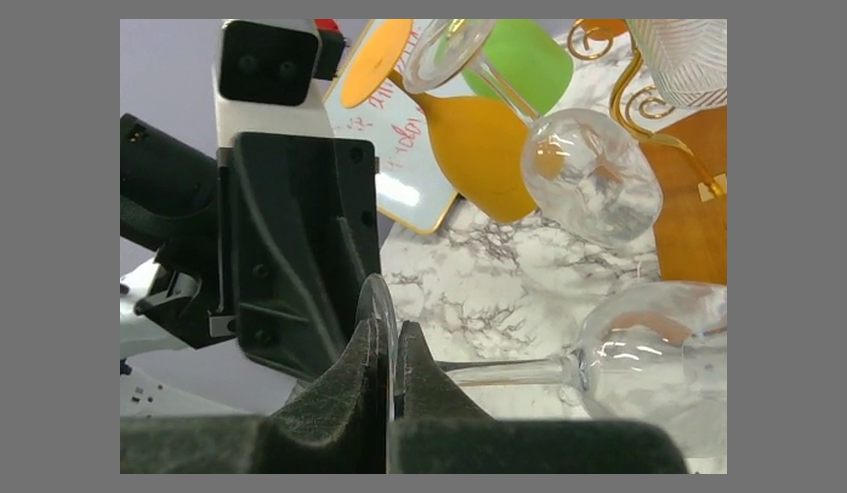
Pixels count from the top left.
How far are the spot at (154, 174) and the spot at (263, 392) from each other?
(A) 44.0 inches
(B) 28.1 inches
B
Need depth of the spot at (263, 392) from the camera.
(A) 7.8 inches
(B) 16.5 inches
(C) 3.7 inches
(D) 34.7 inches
D
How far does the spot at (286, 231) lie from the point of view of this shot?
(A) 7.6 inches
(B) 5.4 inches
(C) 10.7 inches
A
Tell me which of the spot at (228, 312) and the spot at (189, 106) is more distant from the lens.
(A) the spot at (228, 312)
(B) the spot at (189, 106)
B
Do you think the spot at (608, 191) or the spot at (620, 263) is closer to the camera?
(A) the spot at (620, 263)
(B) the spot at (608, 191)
B
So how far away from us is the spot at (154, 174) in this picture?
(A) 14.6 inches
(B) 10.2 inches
B
